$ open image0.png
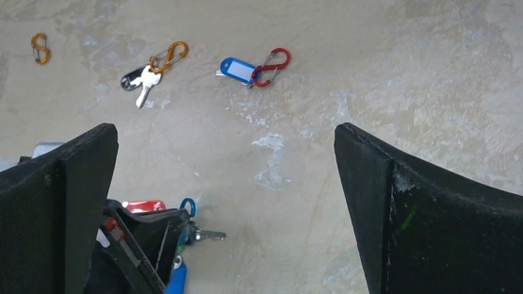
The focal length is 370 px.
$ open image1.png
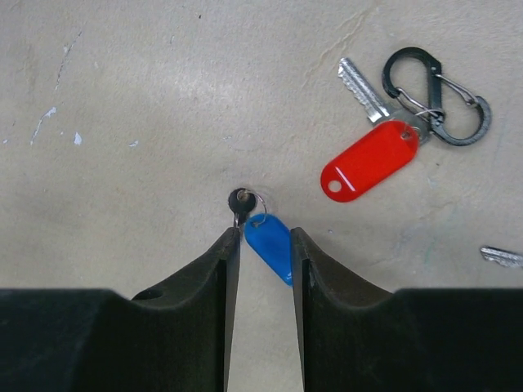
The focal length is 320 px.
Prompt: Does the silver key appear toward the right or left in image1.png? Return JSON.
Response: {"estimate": "right"}

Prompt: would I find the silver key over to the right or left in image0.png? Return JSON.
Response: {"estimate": "left"}

